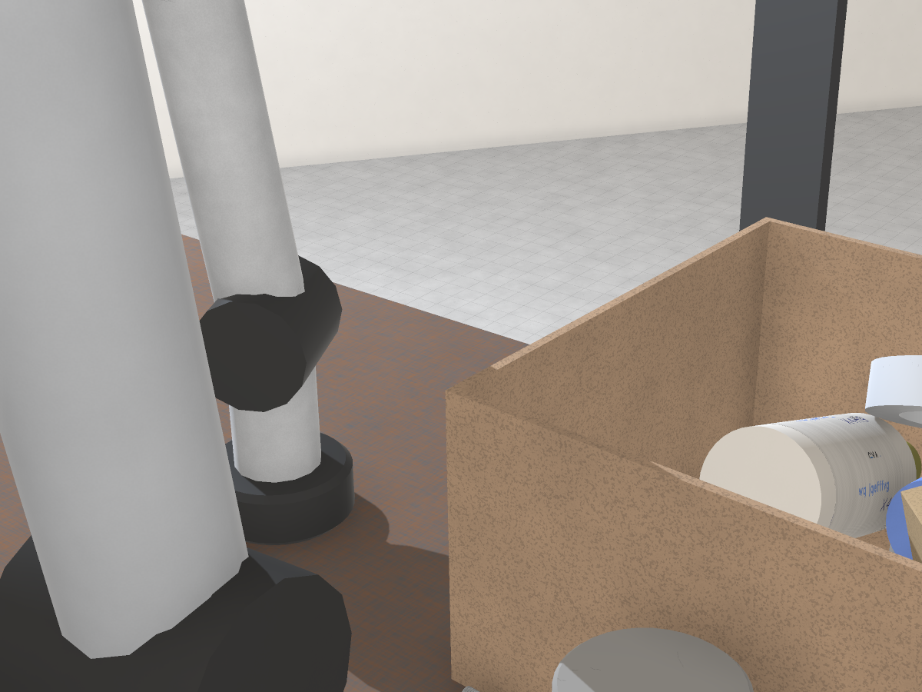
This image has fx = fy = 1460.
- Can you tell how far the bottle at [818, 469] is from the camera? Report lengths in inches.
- 25.8 inches
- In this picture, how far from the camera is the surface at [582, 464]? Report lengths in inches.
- 25.5 inches
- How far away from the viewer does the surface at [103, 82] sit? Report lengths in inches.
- 17.3 inches
